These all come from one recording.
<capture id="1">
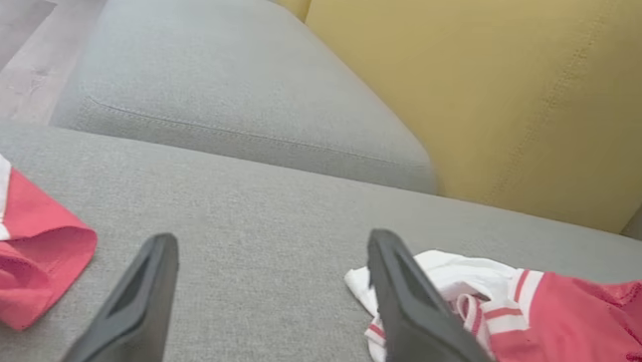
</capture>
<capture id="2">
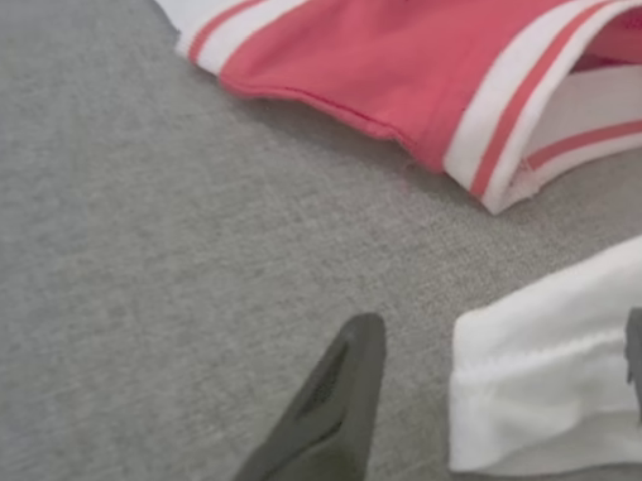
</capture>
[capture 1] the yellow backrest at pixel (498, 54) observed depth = 30.3 in.
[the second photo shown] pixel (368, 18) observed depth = 6.4 in.
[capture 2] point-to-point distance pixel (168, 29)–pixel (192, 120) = 1.5 in.
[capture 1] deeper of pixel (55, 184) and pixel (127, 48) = Pixel (127, 48).
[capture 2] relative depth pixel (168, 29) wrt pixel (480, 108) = 2.0 in.
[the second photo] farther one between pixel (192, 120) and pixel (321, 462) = Pixel (192, 120).
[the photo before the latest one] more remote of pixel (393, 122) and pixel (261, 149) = Pixel (393, 122).
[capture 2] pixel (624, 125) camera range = 6.1 in.
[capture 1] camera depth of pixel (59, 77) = 54.9 in.
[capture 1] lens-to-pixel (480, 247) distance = 17.5 in.
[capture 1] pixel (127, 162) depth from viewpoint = 15.3 in.
